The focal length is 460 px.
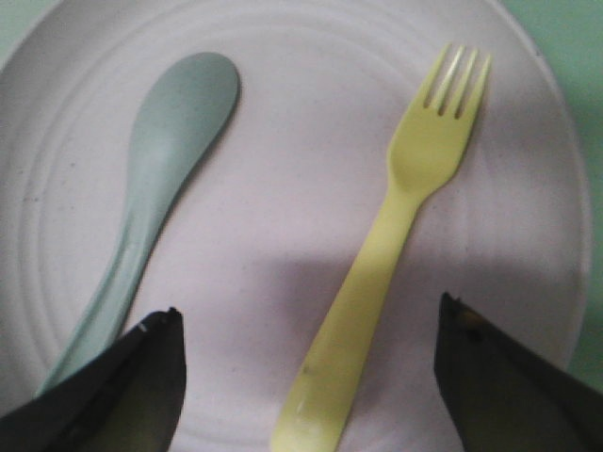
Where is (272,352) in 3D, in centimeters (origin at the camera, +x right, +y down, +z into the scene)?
(-1.0, 5.1, 17.2)

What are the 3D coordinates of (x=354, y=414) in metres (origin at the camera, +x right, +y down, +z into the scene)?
(0.020, 0.071, 0.165)

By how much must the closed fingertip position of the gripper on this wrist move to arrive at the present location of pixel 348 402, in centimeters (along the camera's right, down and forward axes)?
(1.4, 3.2, 4.3)

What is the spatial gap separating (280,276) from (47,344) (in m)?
0.094

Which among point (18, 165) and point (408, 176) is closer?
point (408, 176)

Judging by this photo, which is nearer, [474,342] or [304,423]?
[474,342]

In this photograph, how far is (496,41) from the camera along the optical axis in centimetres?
15.9

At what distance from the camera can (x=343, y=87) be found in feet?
0.588

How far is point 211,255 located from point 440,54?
11.2cm

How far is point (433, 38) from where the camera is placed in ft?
0.545

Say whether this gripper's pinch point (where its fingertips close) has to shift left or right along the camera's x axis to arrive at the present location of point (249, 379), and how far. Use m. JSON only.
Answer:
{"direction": "left", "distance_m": 0.021}

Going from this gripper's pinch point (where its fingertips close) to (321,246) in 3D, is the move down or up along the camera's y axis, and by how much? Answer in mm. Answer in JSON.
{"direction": "up", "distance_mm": 20}

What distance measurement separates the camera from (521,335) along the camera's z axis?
0.152 meters

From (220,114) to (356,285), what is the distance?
0.082 meters

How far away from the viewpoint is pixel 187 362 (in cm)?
17.6

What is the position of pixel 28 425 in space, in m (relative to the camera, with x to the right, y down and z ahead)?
(-0.040, 0.031, 0.069)

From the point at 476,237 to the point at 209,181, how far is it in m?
0.102

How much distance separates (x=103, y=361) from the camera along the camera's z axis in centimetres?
8.8

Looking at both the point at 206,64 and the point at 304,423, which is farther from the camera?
the point at 206,64

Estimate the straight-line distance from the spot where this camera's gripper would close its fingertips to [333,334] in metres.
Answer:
0.048

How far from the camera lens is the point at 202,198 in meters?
0.183

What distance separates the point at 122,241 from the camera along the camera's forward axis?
0.180 m

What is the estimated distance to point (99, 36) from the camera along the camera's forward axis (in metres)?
0.187

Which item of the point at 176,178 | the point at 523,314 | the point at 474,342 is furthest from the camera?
the point at 176,178

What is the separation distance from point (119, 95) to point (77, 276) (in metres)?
0.075

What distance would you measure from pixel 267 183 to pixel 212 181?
2.2 centimetres

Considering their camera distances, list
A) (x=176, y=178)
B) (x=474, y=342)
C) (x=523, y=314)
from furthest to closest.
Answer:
(x=176, y=178)
(x=523, y=314)
(x=474, y=342)
